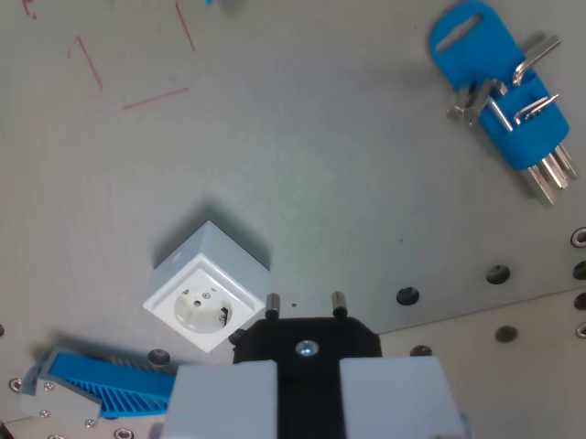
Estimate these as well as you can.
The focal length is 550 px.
Tell me the distance from the viewpoint to pixel (21,328). Give it in centimeters. Digits only. 45.0
I'm checking: pixel (427,176) further than 69 cm from the camera? No
Determine whether pixel (305,151) is located at a distance greater than 20 cm from the camera. Yes
